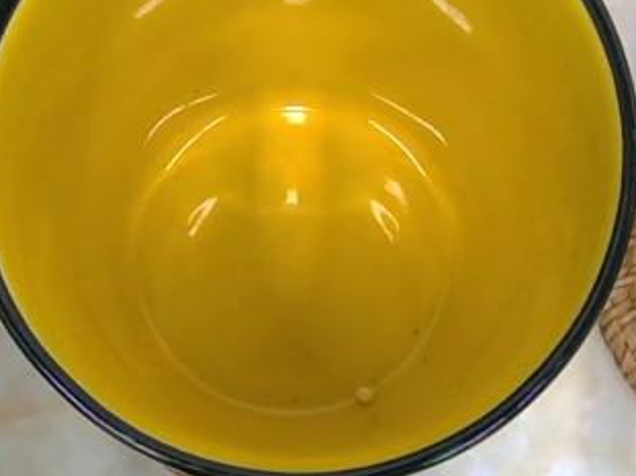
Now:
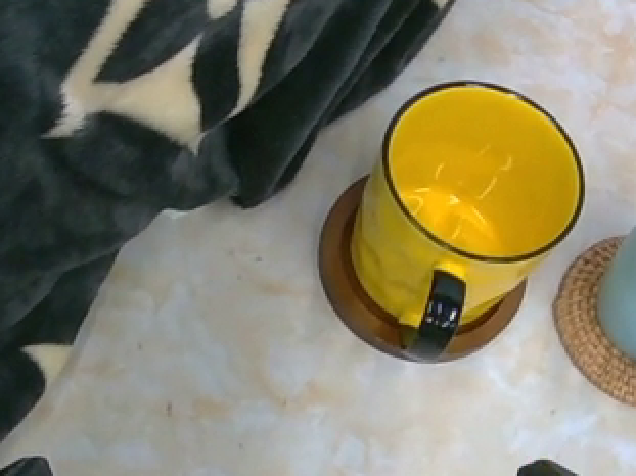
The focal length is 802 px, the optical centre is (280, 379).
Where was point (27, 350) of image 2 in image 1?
out of view
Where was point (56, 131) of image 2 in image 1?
out of view
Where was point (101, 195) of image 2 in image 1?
out of view
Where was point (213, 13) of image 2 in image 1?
out of view
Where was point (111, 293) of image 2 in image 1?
out of view
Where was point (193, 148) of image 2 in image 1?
out of view
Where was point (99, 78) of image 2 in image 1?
out of view
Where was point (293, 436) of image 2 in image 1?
out of view
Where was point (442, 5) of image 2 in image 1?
out of view
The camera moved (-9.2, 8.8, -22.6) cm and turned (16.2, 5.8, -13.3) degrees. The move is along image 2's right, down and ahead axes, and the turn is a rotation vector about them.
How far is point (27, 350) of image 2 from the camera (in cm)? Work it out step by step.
In image 1: out of view, so can't triangulate
Depth: about 31.8 cm
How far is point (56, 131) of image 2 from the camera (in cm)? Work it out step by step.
In image 1: out of view, so can't triangulate
Depth: about 22.6 cm
